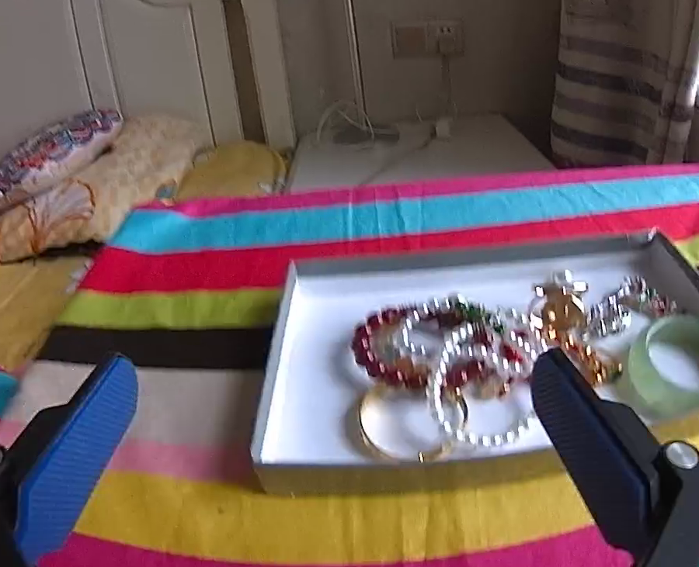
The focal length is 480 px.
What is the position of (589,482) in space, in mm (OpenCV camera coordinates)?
(47, 40, 80)

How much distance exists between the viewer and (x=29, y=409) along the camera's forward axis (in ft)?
0.90

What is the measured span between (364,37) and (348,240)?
2.636 ft

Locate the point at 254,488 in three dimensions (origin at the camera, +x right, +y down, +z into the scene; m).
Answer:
(-0.048, 0.108, 0.231)

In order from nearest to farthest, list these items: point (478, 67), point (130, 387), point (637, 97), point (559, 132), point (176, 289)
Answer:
point (130, 387)
point (176, 289)
point (637, 97)
point (559, 132)
point (478, 67)

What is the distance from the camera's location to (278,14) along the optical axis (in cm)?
98.1

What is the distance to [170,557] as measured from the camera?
7.75 inches

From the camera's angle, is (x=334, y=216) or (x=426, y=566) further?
(x=334, y=216)

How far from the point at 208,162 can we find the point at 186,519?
92.3cm

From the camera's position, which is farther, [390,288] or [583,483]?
[390,288]

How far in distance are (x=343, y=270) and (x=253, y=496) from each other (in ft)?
0.57

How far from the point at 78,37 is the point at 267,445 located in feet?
3.88

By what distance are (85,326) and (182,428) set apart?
15.0 cm

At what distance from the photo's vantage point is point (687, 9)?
480 millimetres

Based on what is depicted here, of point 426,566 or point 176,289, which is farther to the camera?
point 176,289

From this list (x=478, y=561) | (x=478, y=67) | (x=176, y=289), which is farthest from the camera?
(x=478, y=67)

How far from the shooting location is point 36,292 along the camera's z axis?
2.293 ft

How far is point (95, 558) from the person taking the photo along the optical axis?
193mm

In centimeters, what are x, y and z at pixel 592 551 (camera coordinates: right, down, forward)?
(11.2, 12.8, 17.7)

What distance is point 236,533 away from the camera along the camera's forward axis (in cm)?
21.0

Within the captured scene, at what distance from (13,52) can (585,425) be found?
4.719 feet

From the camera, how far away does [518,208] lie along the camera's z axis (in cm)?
43.7

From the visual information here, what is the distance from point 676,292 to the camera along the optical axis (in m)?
0.29
